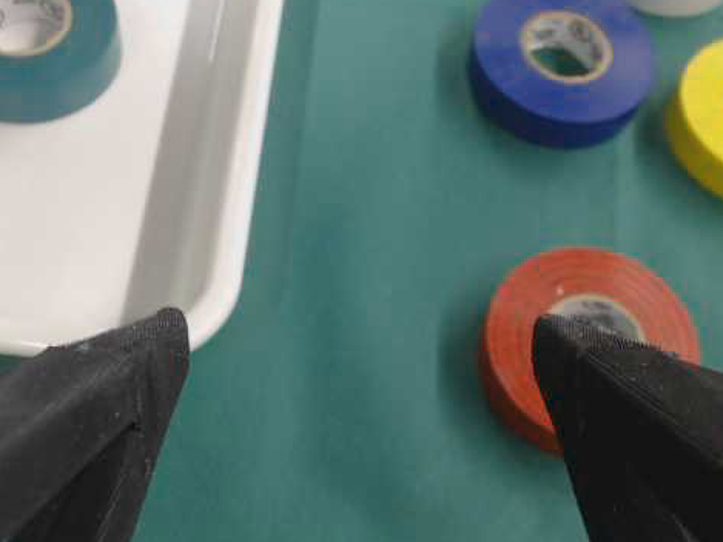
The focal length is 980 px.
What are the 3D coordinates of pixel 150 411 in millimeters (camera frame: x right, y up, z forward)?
(-31, -21, 144)

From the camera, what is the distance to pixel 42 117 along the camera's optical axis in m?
0.368

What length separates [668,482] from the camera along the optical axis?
114 mm

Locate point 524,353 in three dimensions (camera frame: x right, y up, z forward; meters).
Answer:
(0.055, -0.028, 0.330)

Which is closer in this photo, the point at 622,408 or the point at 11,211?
the point at 622,408

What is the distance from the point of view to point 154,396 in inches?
5.75

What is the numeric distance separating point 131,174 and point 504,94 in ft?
0.477

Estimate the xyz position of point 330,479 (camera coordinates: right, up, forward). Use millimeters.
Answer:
(-10, -68, 320)

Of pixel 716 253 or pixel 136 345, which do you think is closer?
pixel 136 345

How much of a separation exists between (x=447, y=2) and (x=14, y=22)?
17.9 cm

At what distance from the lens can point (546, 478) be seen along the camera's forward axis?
1.079 feet

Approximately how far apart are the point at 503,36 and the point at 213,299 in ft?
0.569

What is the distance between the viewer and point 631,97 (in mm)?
386

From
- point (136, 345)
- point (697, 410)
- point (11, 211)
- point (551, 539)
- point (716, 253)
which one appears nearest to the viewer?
point (697, 410)

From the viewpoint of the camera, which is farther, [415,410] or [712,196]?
[712,196]

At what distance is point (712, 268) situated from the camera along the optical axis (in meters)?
0.376

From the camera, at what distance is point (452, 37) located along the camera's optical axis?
1.366ft

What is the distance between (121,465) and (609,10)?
1.086 feet

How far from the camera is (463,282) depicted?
361 millimetres

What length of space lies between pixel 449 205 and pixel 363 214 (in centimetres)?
3.4

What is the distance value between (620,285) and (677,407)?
0.786ft

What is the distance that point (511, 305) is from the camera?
338 mm

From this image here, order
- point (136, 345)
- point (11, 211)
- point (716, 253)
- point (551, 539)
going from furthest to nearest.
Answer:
point (716, 253) → point (11, 211) → point (551, 539) → point (136, 345)
